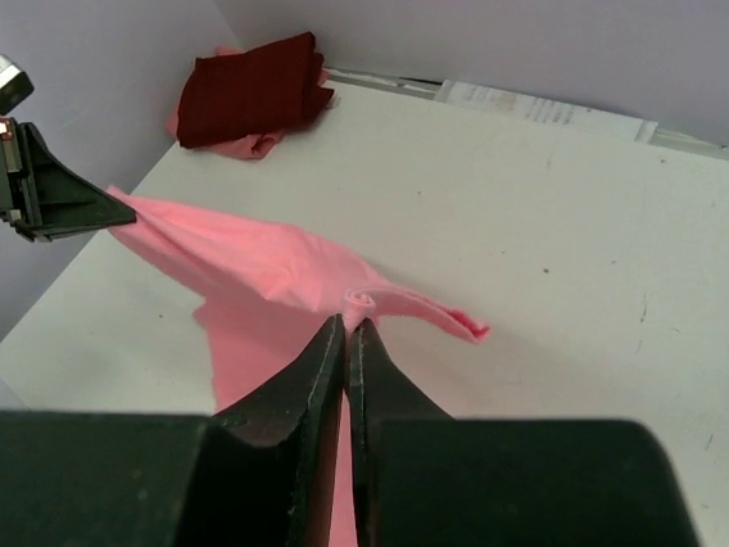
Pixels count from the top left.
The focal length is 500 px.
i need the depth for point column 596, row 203 It's about 60.6 centimeters away.
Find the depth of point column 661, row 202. I'd say 58.0 centimeters.
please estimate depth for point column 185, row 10 The depth is 90.4 centimeters.
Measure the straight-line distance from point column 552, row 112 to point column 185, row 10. My estimate is 67.0 centimeters.
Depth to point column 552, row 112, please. Around 70.8 centimeters.
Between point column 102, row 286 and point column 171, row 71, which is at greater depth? Point column 171, row 71, it's more distant.
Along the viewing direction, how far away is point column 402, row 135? Depth: 76.7 centimeters.
